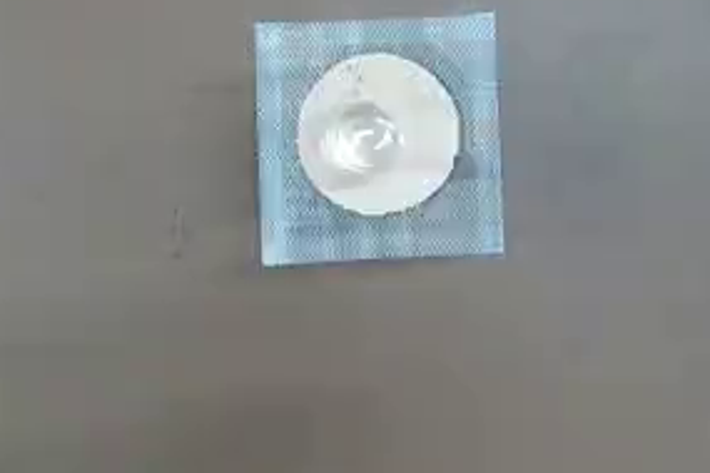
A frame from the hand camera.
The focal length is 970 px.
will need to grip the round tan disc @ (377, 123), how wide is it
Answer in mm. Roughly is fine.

82 millimeters

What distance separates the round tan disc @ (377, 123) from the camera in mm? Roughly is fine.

495 millimeters

